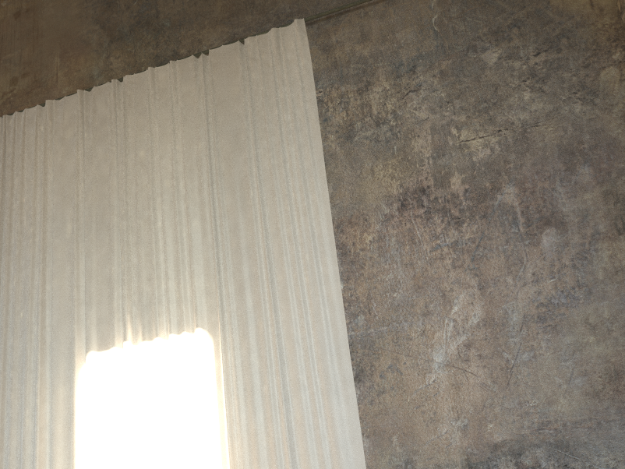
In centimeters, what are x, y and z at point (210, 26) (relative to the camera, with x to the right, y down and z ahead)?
(-153, -310, 1093)

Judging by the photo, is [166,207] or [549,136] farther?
[166,207]

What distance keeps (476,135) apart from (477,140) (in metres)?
0.08

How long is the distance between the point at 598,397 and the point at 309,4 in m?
6.81

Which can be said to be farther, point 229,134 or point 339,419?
point 229,134

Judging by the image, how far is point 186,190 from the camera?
9620 millimetres

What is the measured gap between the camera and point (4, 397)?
9298mm

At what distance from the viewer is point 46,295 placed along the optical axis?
9.78 m

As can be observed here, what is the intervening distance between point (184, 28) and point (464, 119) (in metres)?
4.75

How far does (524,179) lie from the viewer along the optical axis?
8321 millimetres

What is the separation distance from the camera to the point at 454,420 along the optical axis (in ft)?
24.4

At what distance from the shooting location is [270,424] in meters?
7.90

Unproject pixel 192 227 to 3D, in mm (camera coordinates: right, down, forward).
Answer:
(-1611, -75, 9362)

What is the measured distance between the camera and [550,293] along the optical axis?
7666 millimetres

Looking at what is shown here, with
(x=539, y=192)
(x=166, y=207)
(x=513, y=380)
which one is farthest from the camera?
(x=166, y=207)

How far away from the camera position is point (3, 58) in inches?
479

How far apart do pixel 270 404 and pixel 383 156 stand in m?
3.50

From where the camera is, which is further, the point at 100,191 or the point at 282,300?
the point at 100,191

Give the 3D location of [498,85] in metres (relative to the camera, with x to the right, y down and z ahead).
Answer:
(2.36, -1.87, 8.94)

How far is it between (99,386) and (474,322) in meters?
4.89

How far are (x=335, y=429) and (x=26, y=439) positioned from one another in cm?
426

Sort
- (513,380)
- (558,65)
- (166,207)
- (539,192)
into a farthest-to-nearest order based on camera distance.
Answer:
(166,207) → (558,65) → (539,192) → (513,380)

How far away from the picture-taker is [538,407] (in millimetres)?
7197
